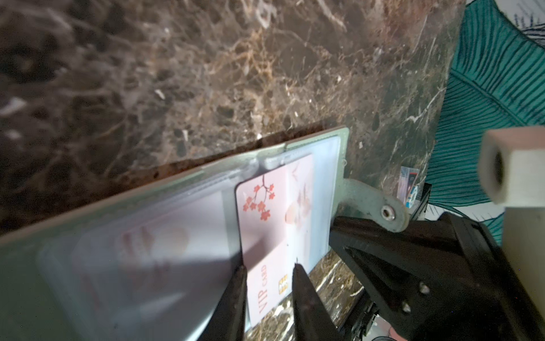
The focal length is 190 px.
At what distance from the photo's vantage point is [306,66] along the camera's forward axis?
0.340ft

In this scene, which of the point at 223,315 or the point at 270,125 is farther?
the point at 270,125

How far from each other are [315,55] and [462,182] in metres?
0.544

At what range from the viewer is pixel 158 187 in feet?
0.209

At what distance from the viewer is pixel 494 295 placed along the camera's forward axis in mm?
105

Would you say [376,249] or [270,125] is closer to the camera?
[270,125]

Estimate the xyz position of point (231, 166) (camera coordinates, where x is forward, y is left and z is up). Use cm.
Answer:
(8.1, 1.7, 0.2)

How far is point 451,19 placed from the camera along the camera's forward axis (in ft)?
0.873

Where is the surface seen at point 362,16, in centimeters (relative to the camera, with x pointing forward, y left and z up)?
(12.7, -6.0, 9.6)

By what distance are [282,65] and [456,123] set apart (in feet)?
1.682

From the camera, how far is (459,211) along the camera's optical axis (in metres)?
0.478

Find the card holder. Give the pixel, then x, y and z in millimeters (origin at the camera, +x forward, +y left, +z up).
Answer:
(367, 198), at (140, -67, -18)

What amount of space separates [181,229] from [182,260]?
12 millimetres

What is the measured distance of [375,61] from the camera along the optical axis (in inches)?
6.07

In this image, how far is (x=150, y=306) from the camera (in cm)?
6.7

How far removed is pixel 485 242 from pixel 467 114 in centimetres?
40.2

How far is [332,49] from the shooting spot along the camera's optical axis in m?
0.115

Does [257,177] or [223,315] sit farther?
[257,177]
